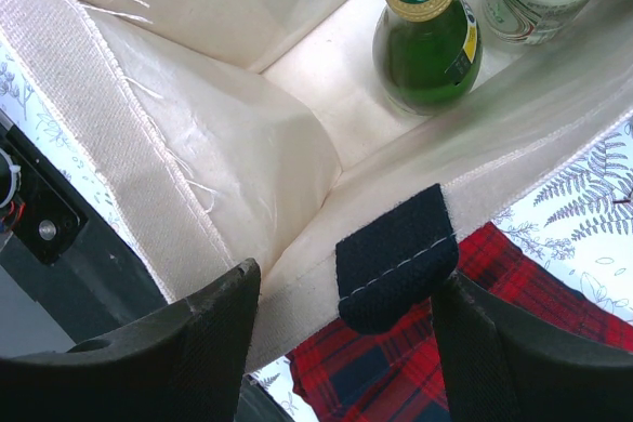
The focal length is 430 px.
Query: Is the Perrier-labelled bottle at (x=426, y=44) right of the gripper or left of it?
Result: right
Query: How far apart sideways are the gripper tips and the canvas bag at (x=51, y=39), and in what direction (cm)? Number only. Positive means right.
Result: -8.0
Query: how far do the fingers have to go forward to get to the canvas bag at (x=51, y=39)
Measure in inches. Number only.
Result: 1.1
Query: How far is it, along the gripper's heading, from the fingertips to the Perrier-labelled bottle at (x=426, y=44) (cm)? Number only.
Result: 11.0
